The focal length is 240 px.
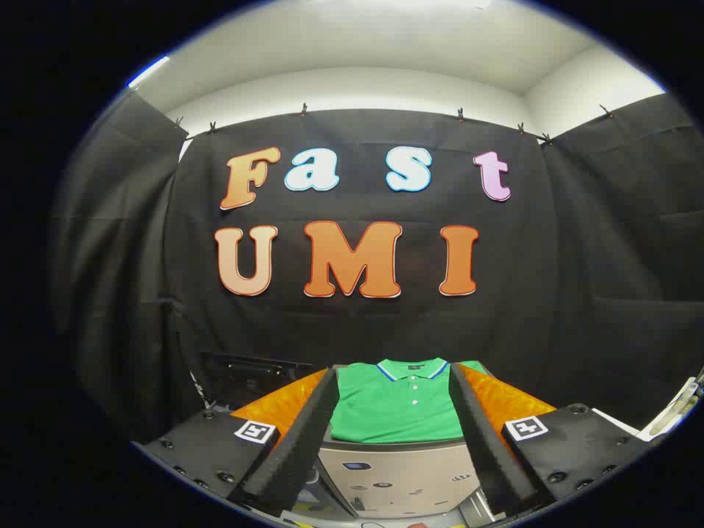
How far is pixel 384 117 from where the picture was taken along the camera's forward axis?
989 mm

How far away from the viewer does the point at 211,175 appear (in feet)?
3.222

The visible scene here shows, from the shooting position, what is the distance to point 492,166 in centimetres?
94.8

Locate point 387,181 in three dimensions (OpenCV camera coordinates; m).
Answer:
(0.141, -0.407, 0.960)

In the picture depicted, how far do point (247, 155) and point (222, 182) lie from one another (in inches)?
7.60

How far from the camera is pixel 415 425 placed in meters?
0.301

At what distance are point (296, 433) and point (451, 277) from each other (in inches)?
37.46

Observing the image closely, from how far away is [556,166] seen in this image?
2.842 feet

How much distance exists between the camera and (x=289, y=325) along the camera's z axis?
3.039 ft

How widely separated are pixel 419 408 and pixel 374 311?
1.893ft

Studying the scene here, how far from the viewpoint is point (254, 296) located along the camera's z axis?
3.087ft

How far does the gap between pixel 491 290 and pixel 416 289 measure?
348mm

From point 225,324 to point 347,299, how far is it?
592 mm

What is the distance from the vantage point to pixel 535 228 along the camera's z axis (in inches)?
35.83

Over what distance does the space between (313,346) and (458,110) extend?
160.0 cm

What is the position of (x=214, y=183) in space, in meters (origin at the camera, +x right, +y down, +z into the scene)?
(-0.717, -0.451, 0.978)

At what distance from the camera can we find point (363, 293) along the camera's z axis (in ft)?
3.034

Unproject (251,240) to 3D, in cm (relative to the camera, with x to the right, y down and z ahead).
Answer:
(-44.0, -11.7, 95.5)
